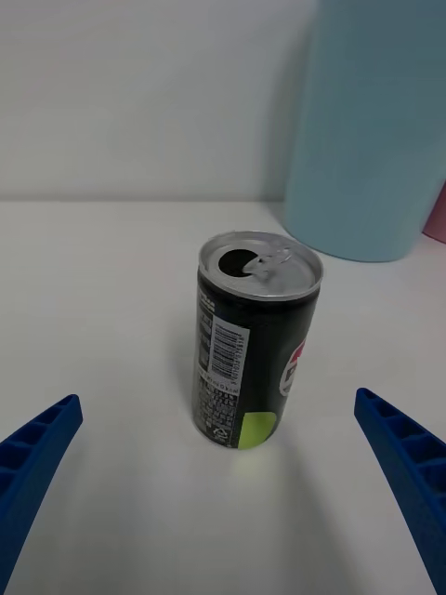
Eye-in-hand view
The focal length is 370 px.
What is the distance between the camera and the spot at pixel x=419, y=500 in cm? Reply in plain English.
Roughly 9.6 cm from the viewpoint.
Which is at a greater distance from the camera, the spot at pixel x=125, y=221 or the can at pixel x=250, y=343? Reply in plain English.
The more distant is the spot at pixel x=125, y=221.
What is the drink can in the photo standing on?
A smooth white surface
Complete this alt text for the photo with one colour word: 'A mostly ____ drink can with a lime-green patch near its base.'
Black
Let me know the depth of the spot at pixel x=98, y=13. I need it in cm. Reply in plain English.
Estimated at 33.8 cm.
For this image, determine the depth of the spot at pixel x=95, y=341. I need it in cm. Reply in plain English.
The depth is 25.2 cm.
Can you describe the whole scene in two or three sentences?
An opened black drink can with a silver top, a barcode and a lime-green patch stands on a smooth white surface. Behind it to the right is a large light-blue cylindrical object, with a bit of something reddish-pink at the right edge. Two blue gripper fingers reach in from the lower left and right.
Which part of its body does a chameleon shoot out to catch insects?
Its long, sticky tongue
